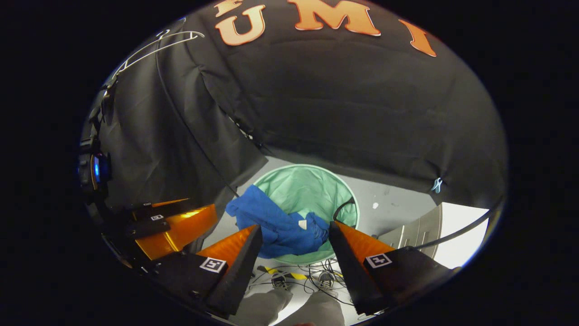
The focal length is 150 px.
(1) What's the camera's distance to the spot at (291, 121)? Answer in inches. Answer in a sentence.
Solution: It's about 34.5 inches away.
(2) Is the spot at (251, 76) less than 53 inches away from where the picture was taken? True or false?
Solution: true
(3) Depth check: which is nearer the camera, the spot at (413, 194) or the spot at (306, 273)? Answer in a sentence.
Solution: Pretty sure it's the spot at (306, 273).
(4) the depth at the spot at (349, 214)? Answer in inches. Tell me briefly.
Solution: 18.7 inches.
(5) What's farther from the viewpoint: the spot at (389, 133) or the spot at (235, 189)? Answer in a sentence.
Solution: My answer is the spot at (235, 189).
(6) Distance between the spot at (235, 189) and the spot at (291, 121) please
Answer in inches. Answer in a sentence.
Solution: The distance is about 33.4 inches.
